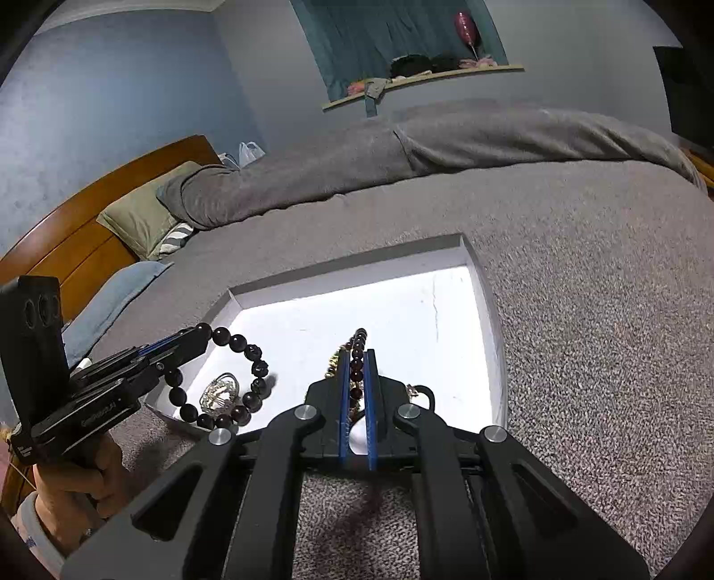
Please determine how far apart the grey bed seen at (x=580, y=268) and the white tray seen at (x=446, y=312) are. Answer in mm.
135 millimetres
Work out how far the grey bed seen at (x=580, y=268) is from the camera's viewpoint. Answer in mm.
181 millimetres
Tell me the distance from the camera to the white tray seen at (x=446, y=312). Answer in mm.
208 millimetres
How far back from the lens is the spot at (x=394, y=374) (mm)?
182 millimetres
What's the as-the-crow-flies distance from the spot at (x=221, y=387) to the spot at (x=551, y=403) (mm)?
261 millimetres
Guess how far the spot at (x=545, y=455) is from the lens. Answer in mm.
95 millimetres
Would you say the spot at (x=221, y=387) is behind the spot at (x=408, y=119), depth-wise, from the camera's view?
No
